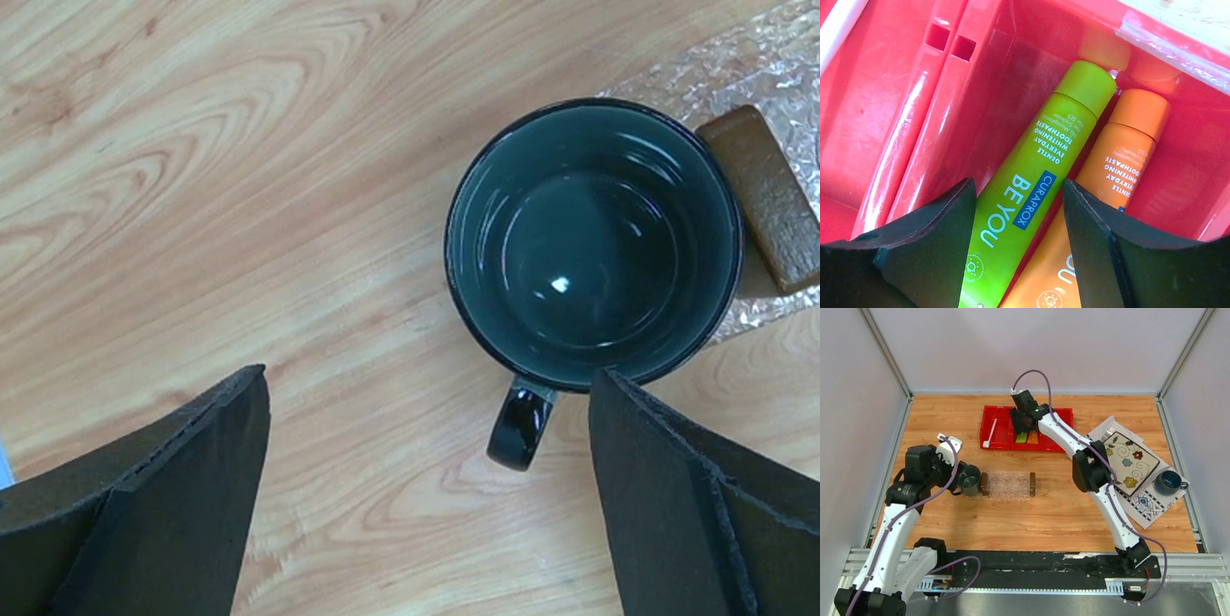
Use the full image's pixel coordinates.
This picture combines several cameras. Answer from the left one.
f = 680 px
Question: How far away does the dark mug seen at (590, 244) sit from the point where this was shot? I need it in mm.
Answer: 284 millimetres

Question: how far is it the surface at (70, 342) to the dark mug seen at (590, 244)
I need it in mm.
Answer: 272 millimetres

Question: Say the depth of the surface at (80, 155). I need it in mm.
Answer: 360 millimetres

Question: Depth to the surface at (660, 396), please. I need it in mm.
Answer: 286 millimetres

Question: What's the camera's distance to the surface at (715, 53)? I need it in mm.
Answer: 277 millimetres

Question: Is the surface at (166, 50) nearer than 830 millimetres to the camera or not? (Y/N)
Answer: Y

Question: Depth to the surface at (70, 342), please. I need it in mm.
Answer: 363 millimetres

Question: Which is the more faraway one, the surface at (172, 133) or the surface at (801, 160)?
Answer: the surface at (172, 133)

